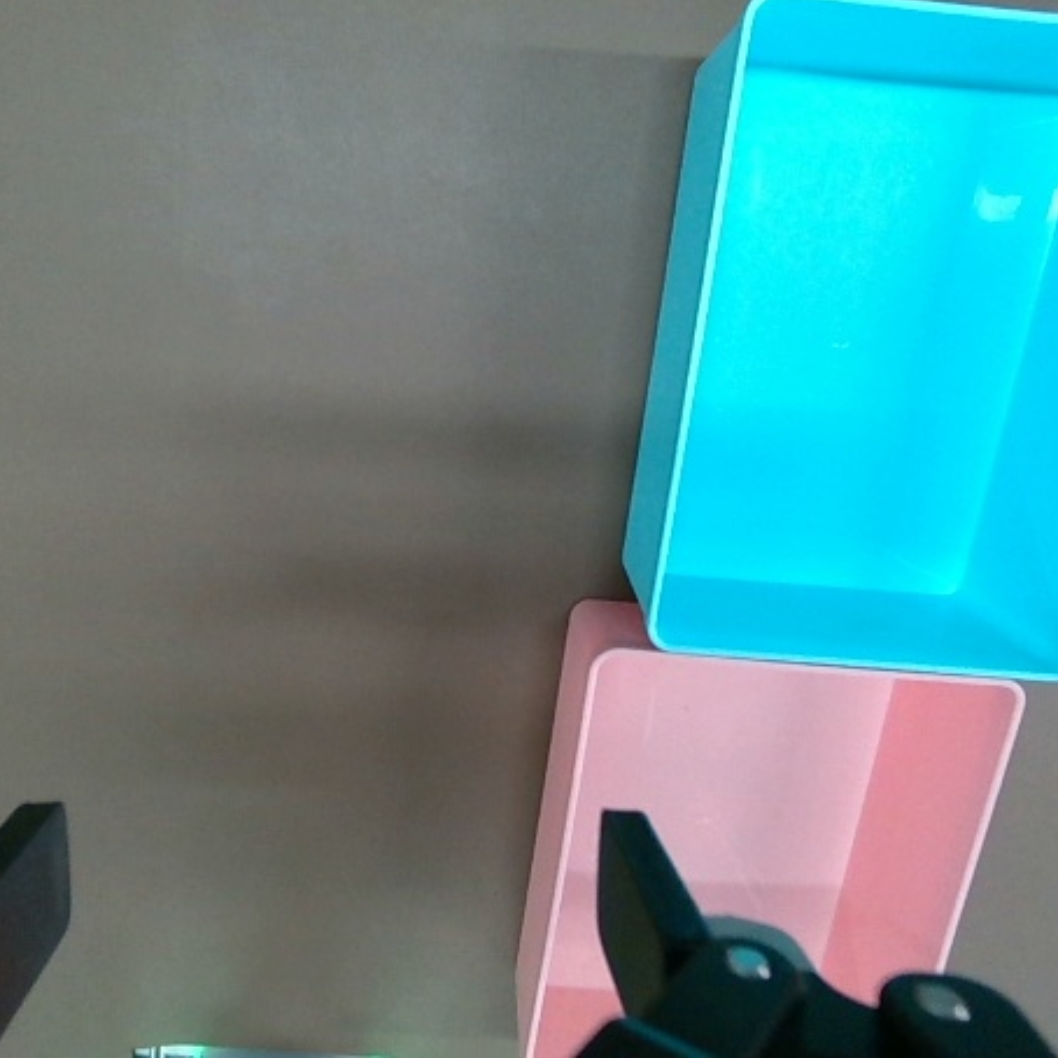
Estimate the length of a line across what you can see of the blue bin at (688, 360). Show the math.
True size ≈ 32.4 cm
Edges: (867, 665), (933, 2)
Apparent size = √((933 − 867)² + (665 − 2)²) = 666 px
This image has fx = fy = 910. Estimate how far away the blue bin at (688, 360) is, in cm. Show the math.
Distance = focal length × true size / apparent size = 910 × 32.4 / 666 = 44.3 cm
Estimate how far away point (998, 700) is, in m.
0.50
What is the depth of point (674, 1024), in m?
0.09
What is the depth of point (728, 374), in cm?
54.0
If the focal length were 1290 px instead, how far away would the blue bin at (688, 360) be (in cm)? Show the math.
Distance = focal length × true size / apparent size = 1290 × 32.4 / 666 = 62.8 cm
